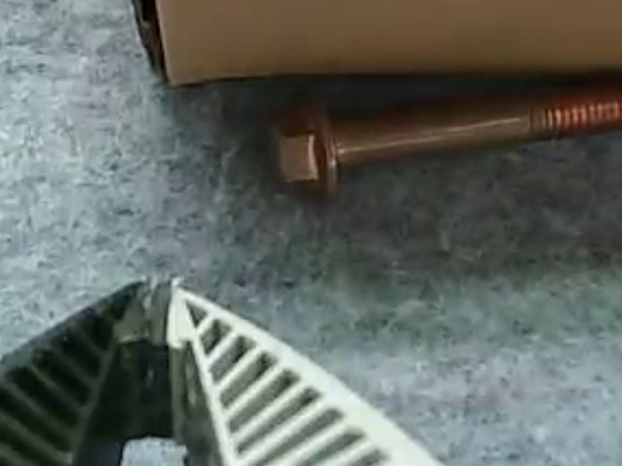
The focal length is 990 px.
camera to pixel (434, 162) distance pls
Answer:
16.5 cm from the camera.
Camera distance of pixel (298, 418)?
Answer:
Close to 10.3 cm.
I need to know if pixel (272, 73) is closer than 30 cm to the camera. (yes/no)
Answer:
Yes.
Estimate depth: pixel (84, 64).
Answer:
The camera is 15.9 cm from pixel (84, 64).
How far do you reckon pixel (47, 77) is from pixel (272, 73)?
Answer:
roughly 3.7 cm
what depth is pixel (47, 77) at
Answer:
It's about 15.8 cm away.
